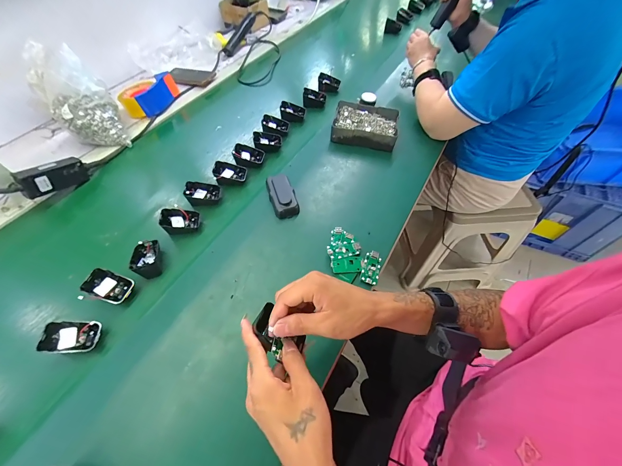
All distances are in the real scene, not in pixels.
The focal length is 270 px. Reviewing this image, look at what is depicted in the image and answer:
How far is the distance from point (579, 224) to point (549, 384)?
4.347 ft

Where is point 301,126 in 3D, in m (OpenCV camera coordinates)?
(-0.027, -0.293, 0.734)

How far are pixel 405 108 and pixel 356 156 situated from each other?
0.33 m

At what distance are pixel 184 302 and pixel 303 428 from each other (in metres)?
0.30

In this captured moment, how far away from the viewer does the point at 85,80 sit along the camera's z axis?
573 millimetres

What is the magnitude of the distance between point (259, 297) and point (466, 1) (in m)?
0.91

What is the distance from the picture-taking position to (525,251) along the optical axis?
1368 mm

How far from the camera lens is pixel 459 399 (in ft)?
1.43

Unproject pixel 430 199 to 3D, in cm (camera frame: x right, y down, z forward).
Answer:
(38.2, -10.8, 86.0)

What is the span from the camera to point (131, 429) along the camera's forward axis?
358 millimetres

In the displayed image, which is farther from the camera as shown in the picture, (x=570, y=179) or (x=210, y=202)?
(x=570, y=179)

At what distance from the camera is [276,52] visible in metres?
1.03

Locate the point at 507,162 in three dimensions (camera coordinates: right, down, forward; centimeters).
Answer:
(51.2, -18.5, 69.7)

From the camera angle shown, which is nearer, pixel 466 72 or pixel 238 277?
pixel 238 277

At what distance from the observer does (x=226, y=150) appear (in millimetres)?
678

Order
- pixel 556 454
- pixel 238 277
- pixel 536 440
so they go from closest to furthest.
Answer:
pixel 556 454 → pixel 536 440 → pixel 238 277

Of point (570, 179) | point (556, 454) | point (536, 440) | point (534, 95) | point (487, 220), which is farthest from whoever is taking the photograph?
point (570, 179)

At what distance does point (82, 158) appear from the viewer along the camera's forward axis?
64.4 cm

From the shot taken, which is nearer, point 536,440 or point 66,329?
point 536,440

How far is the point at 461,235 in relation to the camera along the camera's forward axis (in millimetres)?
923

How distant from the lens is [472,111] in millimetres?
593

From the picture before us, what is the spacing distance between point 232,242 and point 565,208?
1.38 m

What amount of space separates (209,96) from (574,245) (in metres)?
1.67
